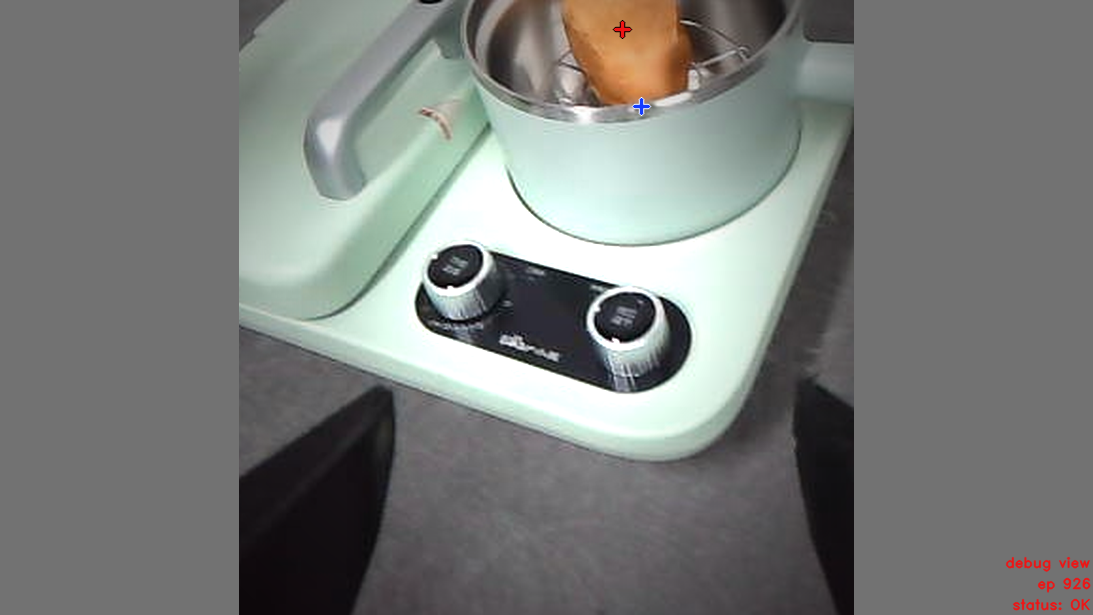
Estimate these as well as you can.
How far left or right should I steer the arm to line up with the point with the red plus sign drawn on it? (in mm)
15 mm to the right

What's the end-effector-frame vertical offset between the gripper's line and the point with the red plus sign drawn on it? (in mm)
8 mm up

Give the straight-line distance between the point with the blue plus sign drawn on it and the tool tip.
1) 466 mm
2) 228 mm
2

